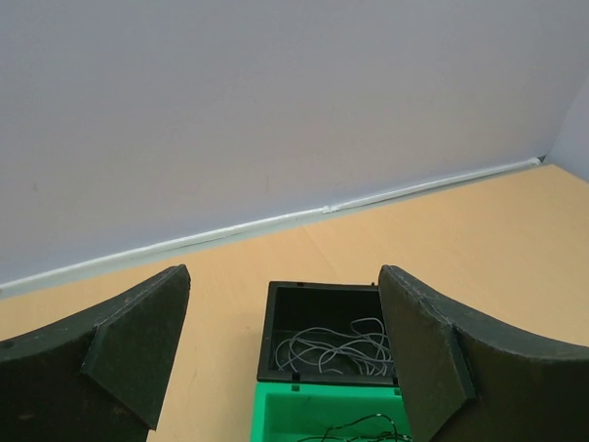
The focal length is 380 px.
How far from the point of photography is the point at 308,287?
0.415 meters

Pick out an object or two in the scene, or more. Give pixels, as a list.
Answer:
- grey wire (336,349)
- black bin (277,328)

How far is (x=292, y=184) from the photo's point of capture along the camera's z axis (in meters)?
0.623

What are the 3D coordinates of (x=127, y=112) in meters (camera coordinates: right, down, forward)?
(-0.199, -0.129, 0.457)

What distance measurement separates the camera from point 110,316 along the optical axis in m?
0.093

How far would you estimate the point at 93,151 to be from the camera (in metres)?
0.468

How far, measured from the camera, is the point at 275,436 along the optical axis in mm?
356

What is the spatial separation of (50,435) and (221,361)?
38.2cm

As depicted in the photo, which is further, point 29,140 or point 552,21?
point 552,21

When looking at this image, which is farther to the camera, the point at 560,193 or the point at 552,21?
the point at 560,193

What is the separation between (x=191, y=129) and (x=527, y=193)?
0.624 meters

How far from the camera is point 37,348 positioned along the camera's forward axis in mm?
71

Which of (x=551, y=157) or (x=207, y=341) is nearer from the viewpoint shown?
(x=207, y=341)

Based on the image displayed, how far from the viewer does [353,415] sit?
13.22 inches

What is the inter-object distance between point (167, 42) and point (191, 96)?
6.6cm

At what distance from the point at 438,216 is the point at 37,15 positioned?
23.77 inches

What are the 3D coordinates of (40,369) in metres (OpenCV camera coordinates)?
(-0.043, 0.025, 0.064)

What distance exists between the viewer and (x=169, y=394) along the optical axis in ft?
1.297
